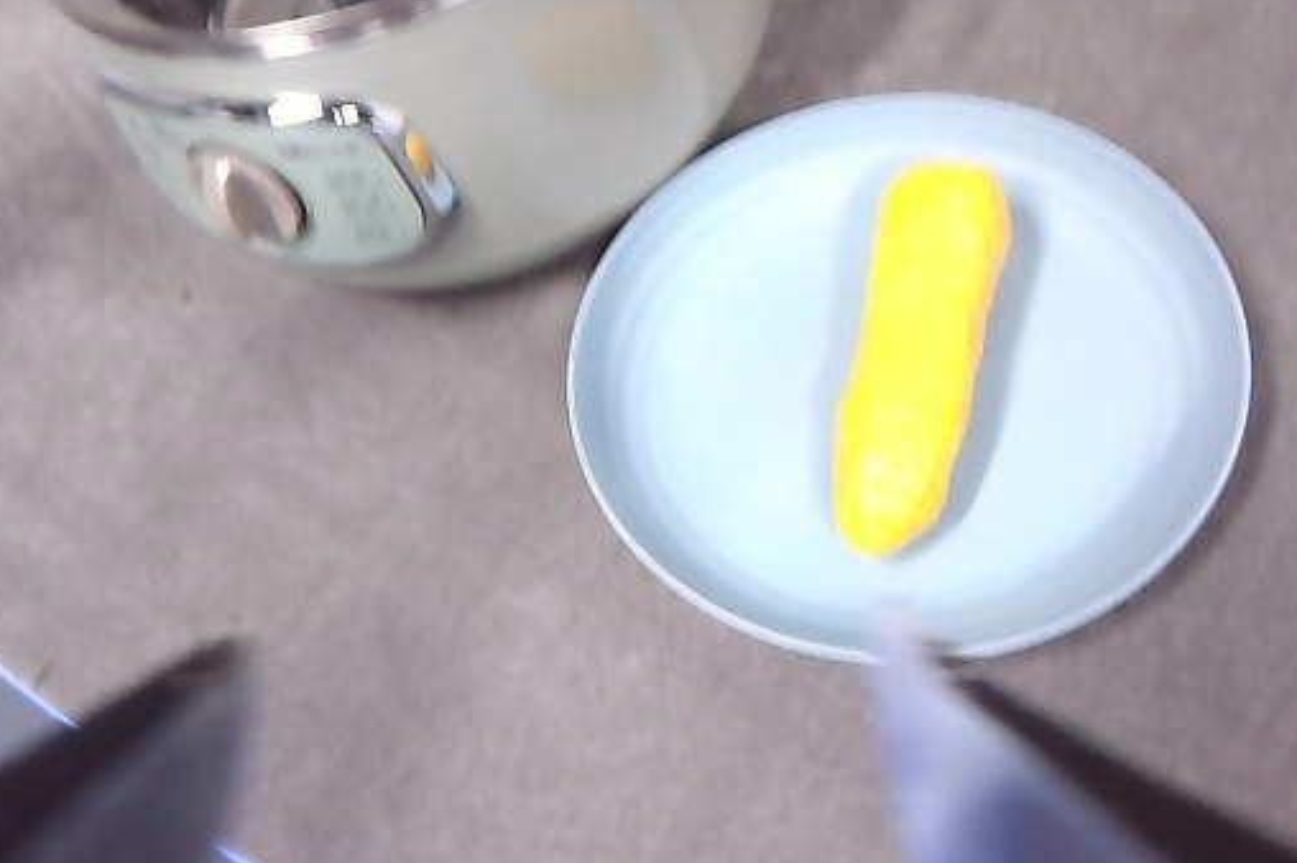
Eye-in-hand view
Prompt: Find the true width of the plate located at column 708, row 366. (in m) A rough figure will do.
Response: 0.20

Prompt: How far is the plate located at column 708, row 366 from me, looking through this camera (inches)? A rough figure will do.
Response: 15

